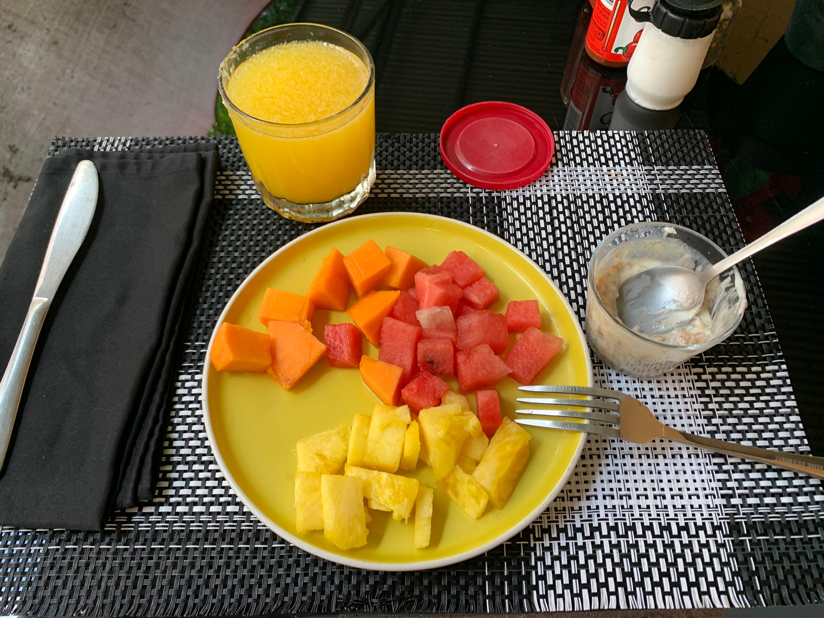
(1) Which object, the glass of orange juice at column 304, row 118 or the pineapple chunk at column 503, row 462, has the longer longest side? Answer in a sentence.
Solution: Regardless of how they appear in the image, the bigger of the glass of orange juice at column 304, row 118 and the pineapple chunk at column 503, row 462 is the glass of orange juice.
(2) the red plastic lid at column 496, row 145 broader than 190 mm
Yes or no?
Solution: No
(3) I need the width of the glass of orange juice at column 304, row 118. No need to be exact. Answer in a sentence.
Solution: The physical width of the glass of orange juice at column 304, row 118 comes out to 83 mm.
(4) I'm wondering whether the pineapple chunk at column 503, row 462 is less wide than 9 mm. Yes or no?
Solution: No
(5) Checking: how far is the glass of orange juice at column 304, row 118 from the clear glass bowl at column 637, row 344? No need to be exact. Answer in a sentence.
Solution: In the real scene, the glass of orange juice at column 304, row 118 and the clear glass bowl at column 637, row 344 are separated by 222 mm, point to point.
(6) Quick check: width of the clear glass bowl at column 637, row 344? No need to be exact. Answer in a sentence.
Solution: In reality, the clear glass bowl at column 637, row 344 is 88 mm wide.
